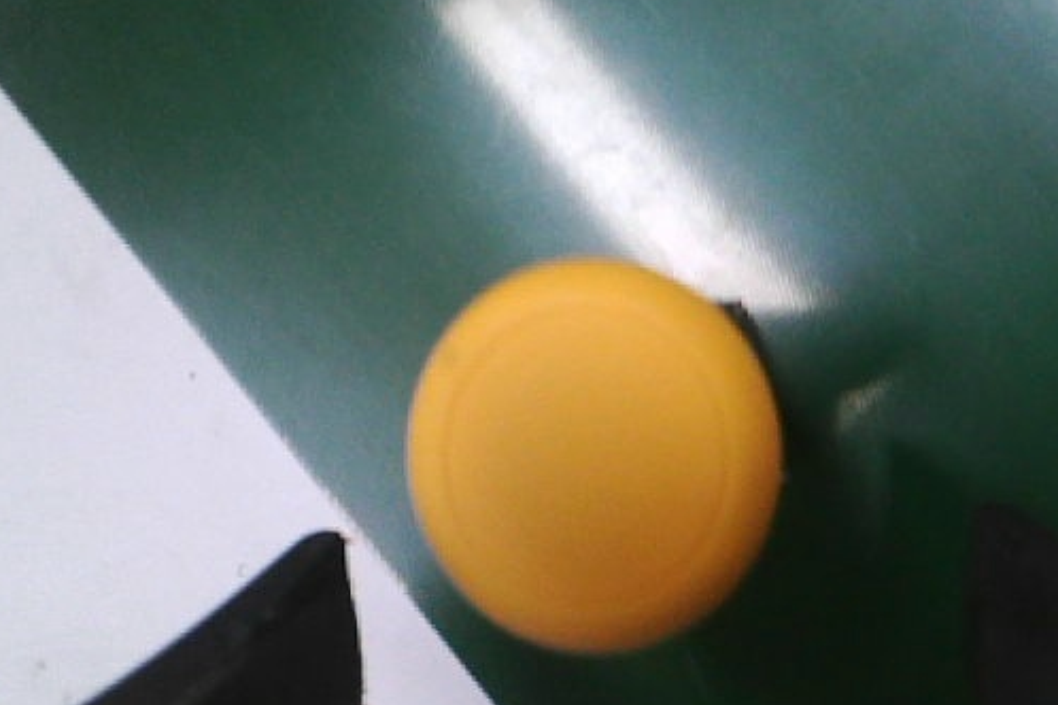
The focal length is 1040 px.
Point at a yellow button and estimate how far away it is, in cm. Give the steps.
Pixel: (593, 436)
Edge pixels: (594, 260), (594, 650)
Apparent span = 650 - 260 = 390 px
Physical span ~ 4.5 cm
Distance = focal length * physical span / apparent span = 1040 * 4.5 / 390 = 12.0 cm
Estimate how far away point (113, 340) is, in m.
0.266
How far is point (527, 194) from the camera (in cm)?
18.5
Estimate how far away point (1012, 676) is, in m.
0.102
